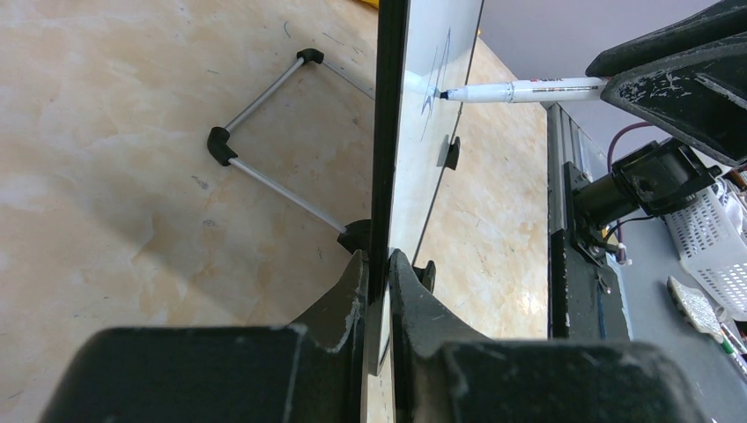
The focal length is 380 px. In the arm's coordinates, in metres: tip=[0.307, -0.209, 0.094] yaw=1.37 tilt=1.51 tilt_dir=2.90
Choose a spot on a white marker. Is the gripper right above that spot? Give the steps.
White marker: at (569, 88)
Where the gripper would land: (379, 260)
Error right in the picture ≈ 0.056 m
Error up in the picture ≈ 0.072 m
Picture right, in the arm's axes = (cos(yaw), sin(yaw)) = (cos(1.37), sin(1.37)) = (0.199, 0.980)
Picture up, in the arm's axes = (-sin(yaw), cos(yaw)) = (-0.980, 0.199)
Move = error right · picture right + error up · picture up = 0.056 · (0.199, 0.980) + 0.072 · (-0.980, 0.199) = (-0.059, 0.069) m
Goal = tip + move = (0.307, -0.209) + (-0.059, 0.069) = (0.248, -0.140) m
Length of the move = √((-0.059)² + 0.069²) = 0.091 m
Lined up (within 0.02 m)? 0.091 ≥ 0.02, so no
